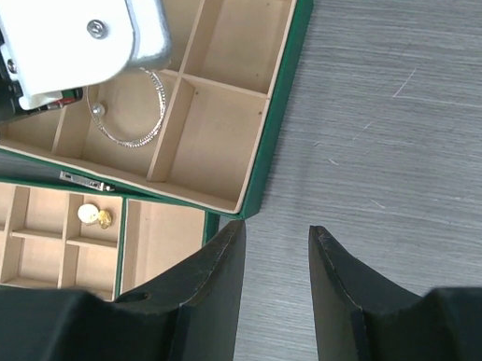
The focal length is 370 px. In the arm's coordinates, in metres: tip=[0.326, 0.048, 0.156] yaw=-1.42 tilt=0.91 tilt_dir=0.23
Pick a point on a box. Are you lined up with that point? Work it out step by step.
Box: pixel (237, 19)
Spot straight below the gripper: (295, 218)
Gap right in the image ≈ -0.046 m
Gap up in the image ≈ 0.156 m
Image right, in the arm's axes = (cos(yaw), sin(yaw)) = (cos(-1.42), sin(-1.42)) = (0.150, -0.989)
Image up, in the arm's axes = (-sin(yaw), cos(yaw)) = (0.989, 0.150)
Move = gap right × image right + gap up × image up = -0.046 × (0.150, -0.989) + 0.156 × (0.989, 0.150) = (0.147, 0.069) m
Target = tip + move = (0.326, 0.048) + (0.147, 0.069) = (0.473, 0.117) m
Length of the move = √(0.147² + 0.069²) = 0.162 m
Lined up (within 0.02 m)? 0.162 ≥ 0.02, so no
